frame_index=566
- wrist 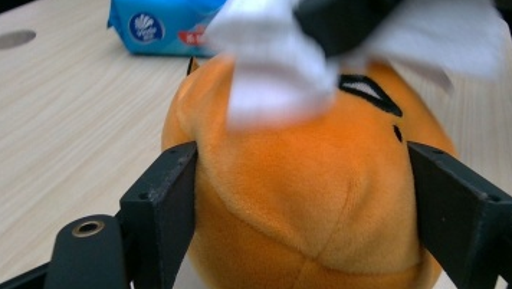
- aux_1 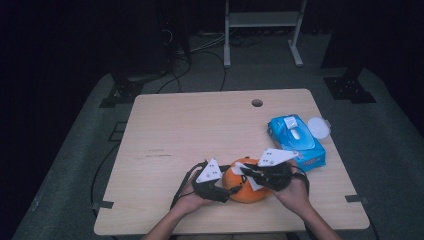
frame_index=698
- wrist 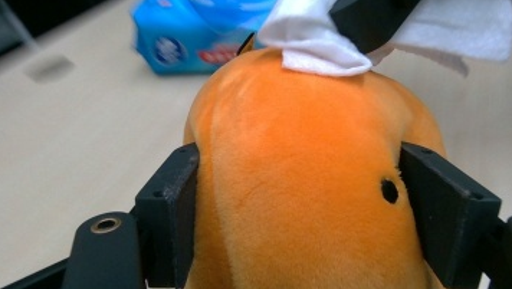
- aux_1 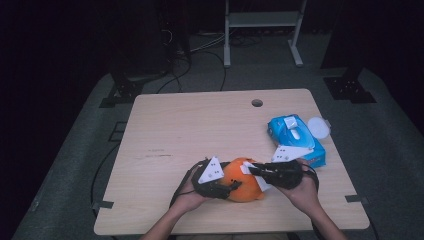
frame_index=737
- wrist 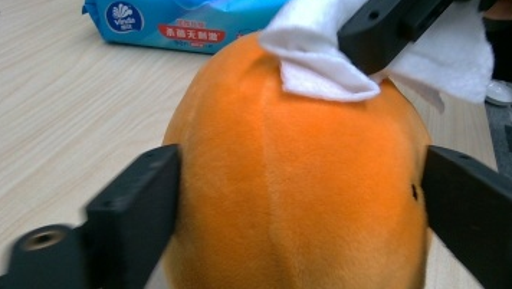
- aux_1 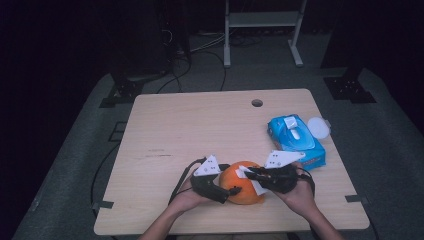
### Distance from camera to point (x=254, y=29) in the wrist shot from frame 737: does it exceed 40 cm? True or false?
False

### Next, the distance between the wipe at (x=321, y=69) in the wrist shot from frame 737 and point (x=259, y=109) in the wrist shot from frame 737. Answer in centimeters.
About 2.7 cm.

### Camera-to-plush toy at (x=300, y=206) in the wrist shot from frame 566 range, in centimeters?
The depth is 7.2 cm.

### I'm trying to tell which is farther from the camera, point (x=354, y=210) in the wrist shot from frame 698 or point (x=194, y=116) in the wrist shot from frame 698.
It would be point (x=194, y=116) in the wrist shot from frame 698.

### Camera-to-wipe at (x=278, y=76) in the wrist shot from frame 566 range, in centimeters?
Maybe 8.7 cm.

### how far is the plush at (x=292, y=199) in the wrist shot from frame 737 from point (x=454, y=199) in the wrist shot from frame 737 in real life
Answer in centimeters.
approx 4.3 cm

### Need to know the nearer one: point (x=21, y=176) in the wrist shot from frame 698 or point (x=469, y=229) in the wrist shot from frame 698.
That's point (x=469, y=229) in the wrist shot from frame 698.

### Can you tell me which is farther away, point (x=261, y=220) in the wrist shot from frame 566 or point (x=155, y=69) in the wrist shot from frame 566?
Looks like point (x=155, y=69) in the wrist shot from frame 566.

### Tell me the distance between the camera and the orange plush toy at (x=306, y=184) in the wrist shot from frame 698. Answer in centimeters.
Approximately 7.2 cm.

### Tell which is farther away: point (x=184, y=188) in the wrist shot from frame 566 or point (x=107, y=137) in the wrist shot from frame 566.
Point (x=107, y=137) in the wrist shot from frame 566.

